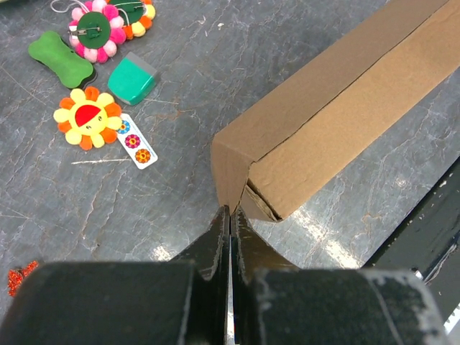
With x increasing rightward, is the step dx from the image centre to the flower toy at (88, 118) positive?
no

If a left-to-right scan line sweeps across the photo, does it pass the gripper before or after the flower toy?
after

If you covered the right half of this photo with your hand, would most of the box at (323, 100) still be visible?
no

